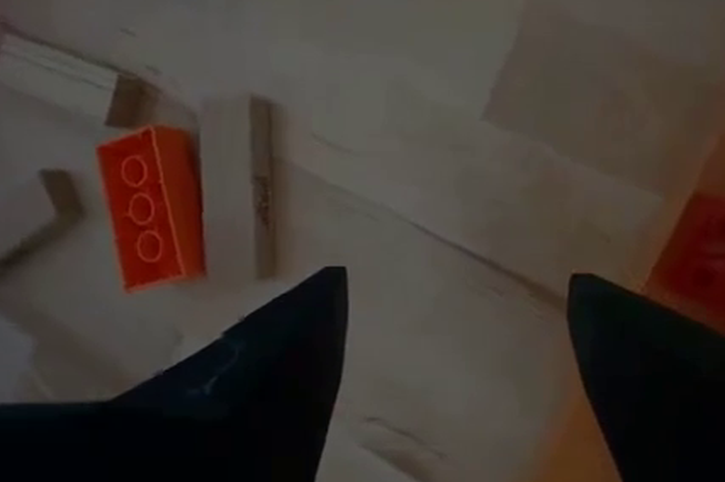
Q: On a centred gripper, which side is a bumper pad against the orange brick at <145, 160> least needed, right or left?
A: right
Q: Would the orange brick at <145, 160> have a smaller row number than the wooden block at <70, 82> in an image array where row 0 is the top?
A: no
